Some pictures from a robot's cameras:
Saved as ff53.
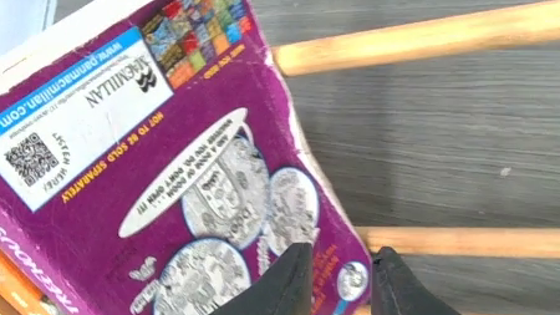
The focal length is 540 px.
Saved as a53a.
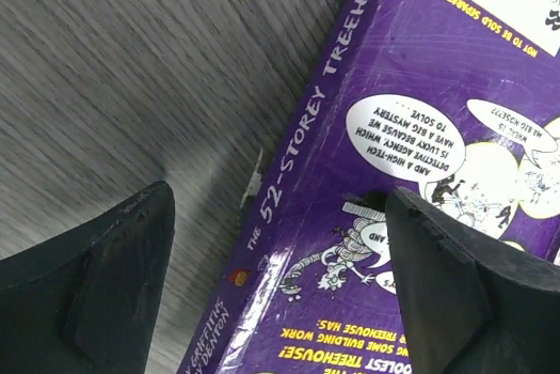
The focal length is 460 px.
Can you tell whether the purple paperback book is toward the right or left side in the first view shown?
left

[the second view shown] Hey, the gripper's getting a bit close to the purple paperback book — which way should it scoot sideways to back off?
left

